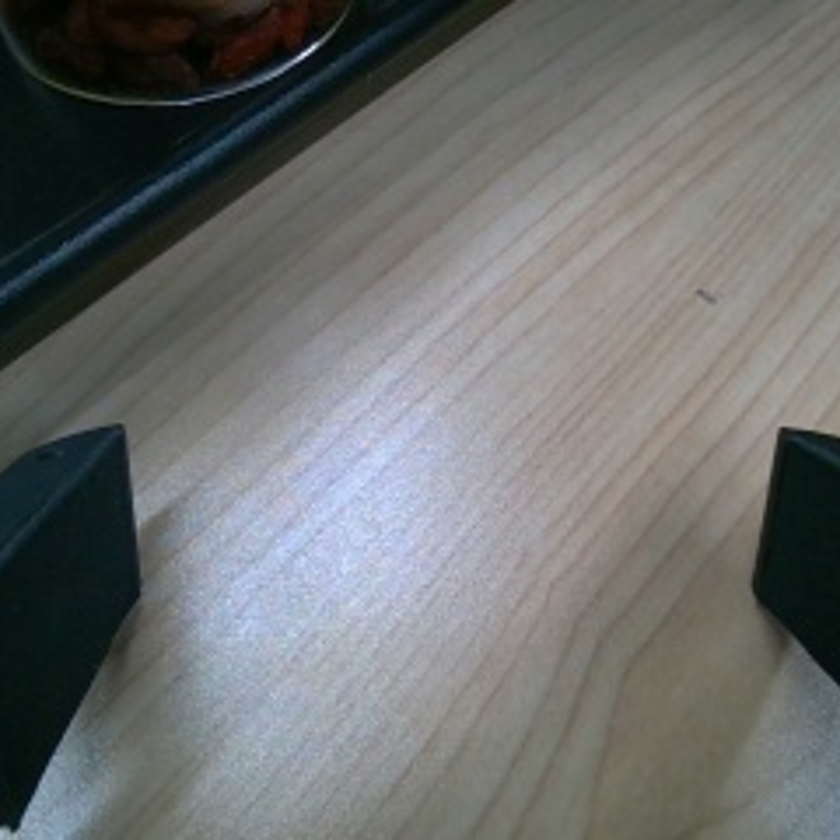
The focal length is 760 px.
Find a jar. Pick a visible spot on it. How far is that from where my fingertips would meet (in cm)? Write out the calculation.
Where the fingertips would meet: pixel (442, 470), depth ≈ 11.4 cm
Jar: pixel (117, 50), depth ≈ 12.3 cm
Ahead = object depth - fingertip depth = 12.3 - 11.4 = 0.9 cm
Right of the fingertips ≈ -5.2 cm
Down from the fingertips ≈ -6.7 cm
Distance = √(ahead² + right² + down²) = √(0.9² + (-5.2)² + (-6.7)²) = 8.5 cm
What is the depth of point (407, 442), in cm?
11.2
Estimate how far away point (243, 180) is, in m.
0.133
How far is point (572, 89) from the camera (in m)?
0.147
